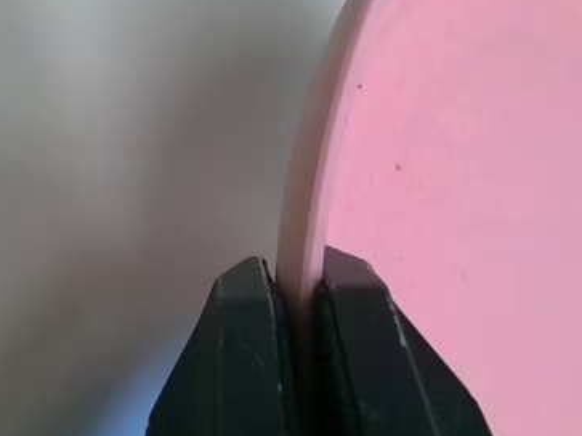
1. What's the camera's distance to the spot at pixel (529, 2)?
about 161 mm
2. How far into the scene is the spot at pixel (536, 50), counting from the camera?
about 165 mm
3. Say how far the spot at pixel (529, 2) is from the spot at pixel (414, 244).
about 73 mm
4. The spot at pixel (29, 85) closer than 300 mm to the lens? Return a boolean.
true
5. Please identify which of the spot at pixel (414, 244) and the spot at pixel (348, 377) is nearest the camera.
the spot at pixel (348, 377)
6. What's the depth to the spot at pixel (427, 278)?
about 134 mm
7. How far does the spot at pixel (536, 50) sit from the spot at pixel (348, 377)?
about 125 mm
